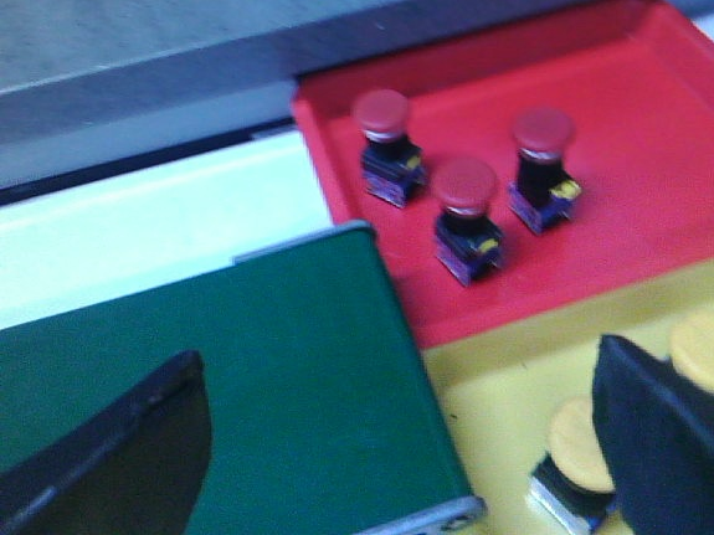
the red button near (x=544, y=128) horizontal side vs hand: right
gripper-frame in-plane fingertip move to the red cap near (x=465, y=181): right by 3.6cm, down by 2.9cm
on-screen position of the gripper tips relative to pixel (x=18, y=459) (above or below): above
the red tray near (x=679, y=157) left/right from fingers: right by 20.3cm
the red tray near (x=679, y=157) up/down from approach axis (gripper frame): down by 4.2cm
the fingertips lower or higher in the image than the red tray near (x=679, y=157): lower
